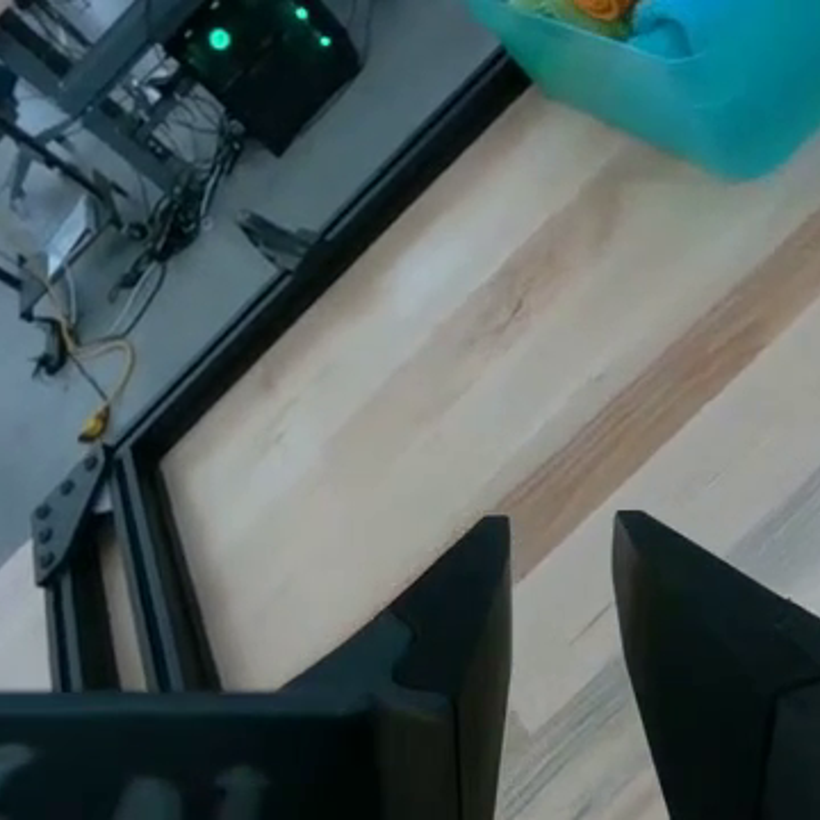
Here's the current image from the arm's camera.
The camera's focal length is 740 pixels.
how far up or down should you move the gripper, in its own frame, to line up on the blue towel at x=668, y=37?
Around 9.6 cm up, I think.
Forward gap along the approach axis between gripper tips and the blue towel at x=668, y=37?
21.6 cm or so.
Sideways adjustment for the blue towel at x=668, y=37?
Just about 5.7 cm right.
